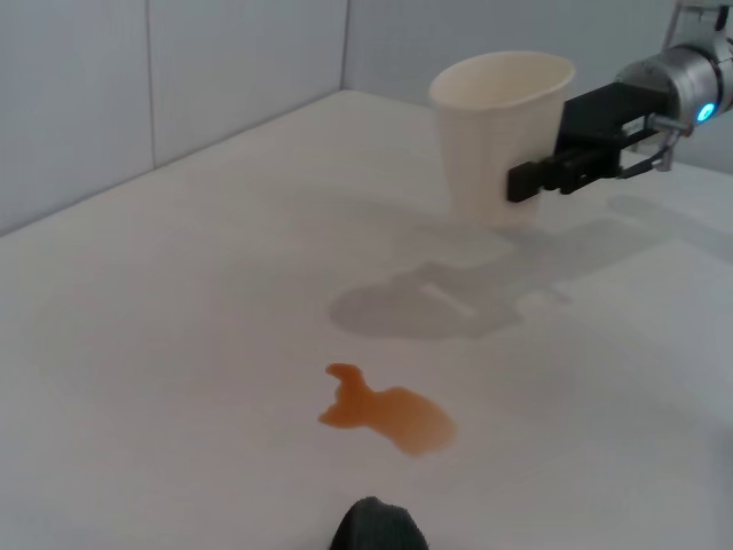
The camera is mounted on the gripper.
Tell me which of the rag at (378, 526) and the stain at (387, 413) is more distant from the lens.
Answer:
stain
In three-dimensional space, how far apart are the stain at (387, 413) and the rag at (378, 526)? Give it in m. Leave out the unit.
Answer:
0.114
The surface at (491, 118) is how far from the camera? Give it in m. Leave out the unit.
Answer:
0.380
